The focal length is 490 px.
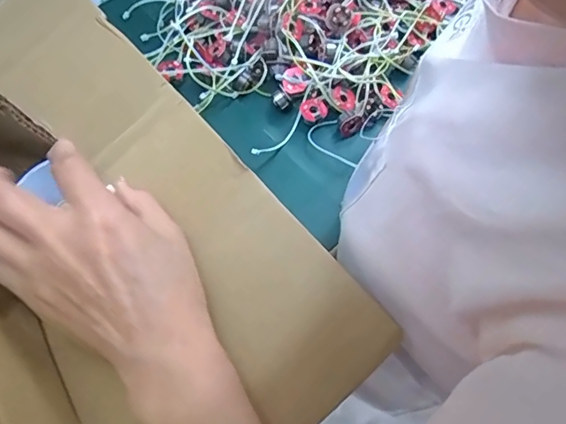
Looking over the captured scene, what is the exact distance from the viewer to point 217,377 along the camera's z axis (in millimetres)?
228

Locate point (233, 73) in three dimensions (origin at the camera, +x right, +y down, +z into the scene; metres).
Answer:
(-0.039, -0.110, 0.386)

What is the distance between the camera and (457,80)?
184 millimetres

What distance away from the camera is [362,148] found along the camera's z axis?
384 millimetres

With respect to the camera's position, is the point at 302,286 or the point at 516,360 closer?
the point at 516,360

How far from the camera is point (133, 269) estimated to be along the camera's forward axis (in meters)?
0.230

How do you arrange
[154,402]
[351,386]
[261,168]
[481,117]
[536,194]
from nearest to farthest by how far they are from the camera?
[536,194], [481,117], [154,402], [351,386], [261,168]

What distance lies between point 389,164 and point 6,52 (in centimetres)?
29.7

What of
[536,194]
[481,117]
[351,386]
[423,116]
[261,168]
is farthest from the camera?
[261,168]

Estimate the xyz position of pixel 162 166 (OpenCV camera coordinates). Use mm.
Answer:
(-74, -28, 302)

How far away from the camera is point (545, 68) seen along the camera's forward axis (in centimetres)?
15.2

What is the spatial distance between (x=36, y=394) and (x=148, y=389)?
7.2cm

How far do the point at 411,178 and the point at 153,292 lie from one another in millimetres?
129

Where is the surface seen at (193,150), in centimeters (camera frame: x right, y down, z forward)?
(-5.5, -3.8, 30.1)

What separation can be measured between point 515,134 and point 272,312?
5.79 inches

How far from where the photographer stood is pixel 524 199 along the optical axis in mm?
144

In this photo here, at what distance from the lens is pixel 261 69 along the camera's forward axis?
1.294ft

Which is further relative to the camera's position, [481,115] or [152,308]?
[152,308]

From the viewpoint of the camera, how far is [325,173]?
0.370 m

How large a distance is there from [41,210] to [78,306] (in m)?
0.048

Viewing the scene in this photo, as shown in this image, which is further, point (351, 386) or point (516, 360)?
point (351, 386)

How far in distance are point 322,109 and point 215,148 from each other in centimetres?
11.9

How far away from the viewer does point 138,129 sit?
319 mm
